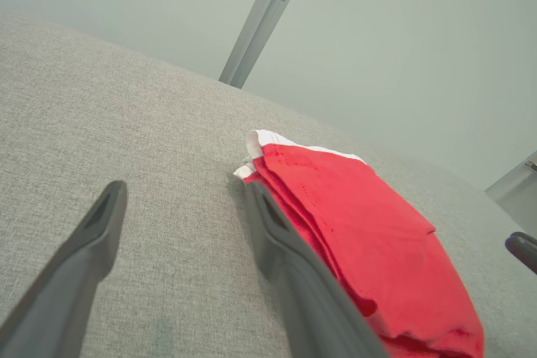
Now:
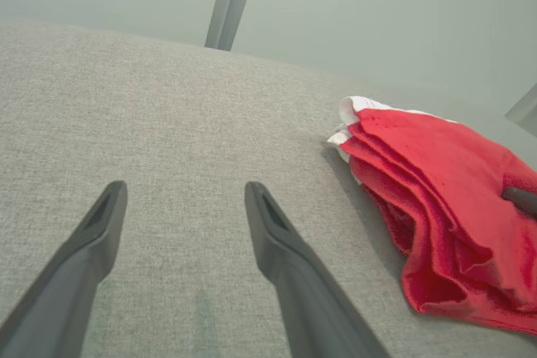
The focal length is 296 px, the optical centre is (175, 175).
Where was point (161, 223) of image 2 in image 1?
[177, 236]
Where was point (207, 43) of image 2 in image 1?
[221, 77]
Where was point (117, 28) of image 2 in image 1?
[141, 48]
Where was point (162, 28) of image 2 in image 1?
[182, 56]
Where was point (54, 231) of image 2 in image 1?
hidden
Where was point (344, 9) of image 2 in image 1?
[351, 70]
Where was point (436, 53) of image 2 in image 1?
[427, 123]
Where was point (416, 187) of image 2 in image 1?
moved
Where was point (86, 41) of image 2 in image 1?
[121, 60]
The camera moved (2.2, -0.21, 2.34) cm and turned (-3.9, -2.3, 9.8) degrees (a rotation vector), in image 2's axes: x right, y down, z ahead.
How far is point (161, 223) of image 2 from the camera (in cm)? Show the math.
Same point in image 1: (177, 236)
Lens distortion: small
With the camera's turn undone = (177, 236) rotated by (3.9, 2.3, -9.8) degrees = (197, 213)
Shift in x = 197 - 161 = 36 px
Pixels from centre = 197 - 175 = 22 px
Depth = (focal length * move right - pixels from centre * move ahead) / shift = (296 * 2.2 - 22 * 2.34) / 36 = (651.2 - 51.48) / 36 = 599.72 / 36 = 16.7 cm
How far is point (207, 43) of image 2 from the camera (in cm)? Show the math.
Same point in image 1: (221, 77)
Lens distortion: small
With the camera's turn undone = (221, 77) rotated by (3.9, 2.3, -9.8) degrees = (215, 46)
Shift in x = 215 - 207 = 8 px, too small to triangulate
Depth by eye ~ 68.5 cm
